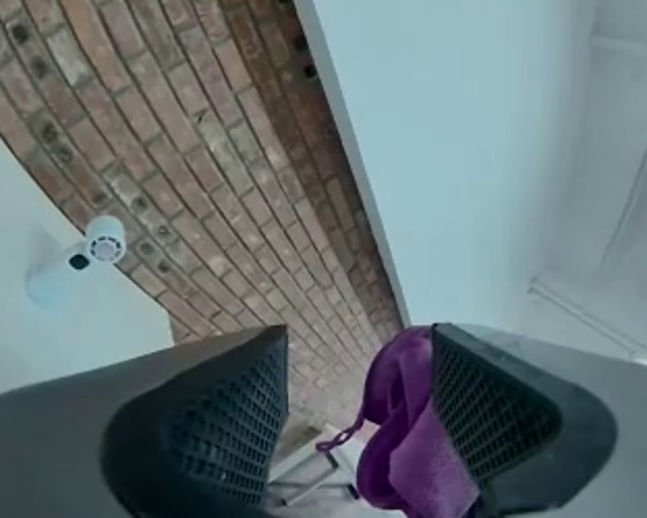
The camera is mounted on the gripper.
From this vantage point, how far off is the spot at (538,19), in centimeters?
78.5 centimeters
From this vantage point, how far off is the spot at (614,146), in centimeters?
142.0 centimeters
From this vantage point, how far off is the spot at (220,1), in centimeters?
50.4 centimeters
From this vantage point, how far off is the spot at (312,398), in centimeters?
174.9 centimeters
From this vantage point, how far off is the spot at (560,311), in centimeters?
277.5 centimeters
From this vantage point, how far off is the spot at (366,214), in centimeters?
111.9 centimeters
